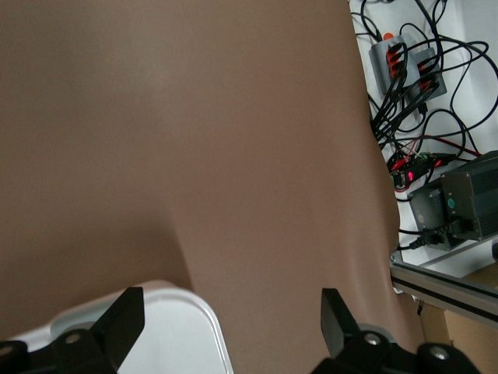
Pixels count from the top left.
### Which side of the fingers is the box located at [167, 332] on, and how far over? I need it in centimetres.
About 7.7 centimetres to the left.

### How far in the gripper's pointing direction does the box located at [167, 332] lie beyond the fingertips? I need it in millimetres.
It's 139 millimetres.

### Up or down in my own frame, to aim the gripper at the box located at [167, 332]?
The gripper should go down.

